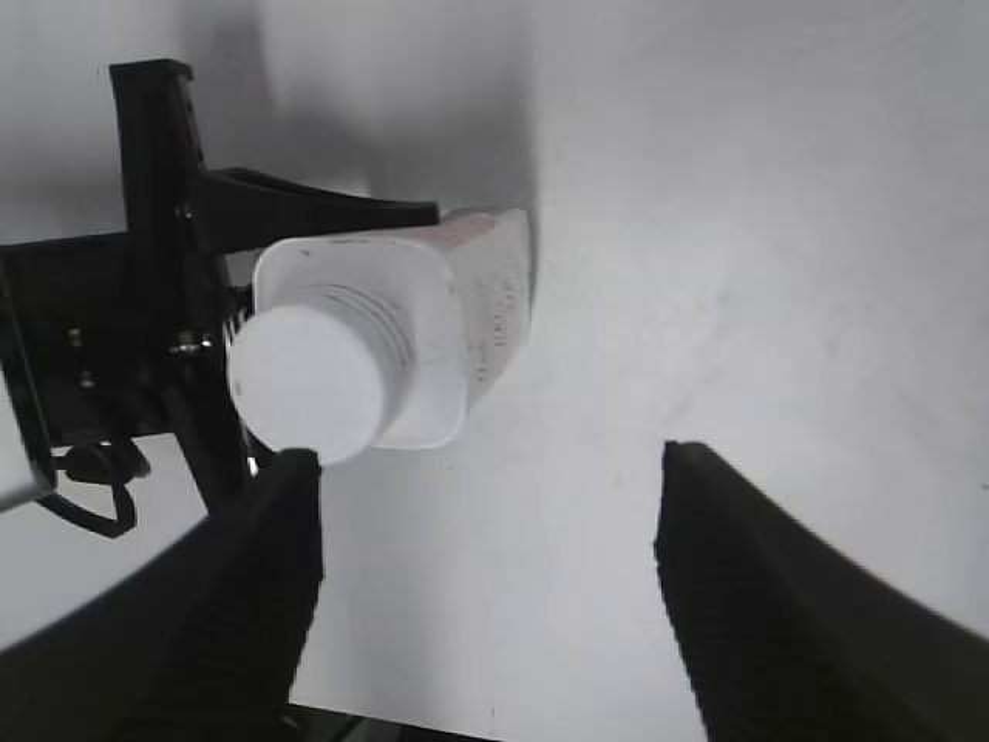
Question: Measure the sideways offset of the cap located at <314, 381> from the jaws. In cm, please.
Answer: Roughly 3.9 cm to the left.

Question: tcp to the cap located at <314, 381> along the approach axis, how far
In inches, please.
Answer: 2.1 in ahead.

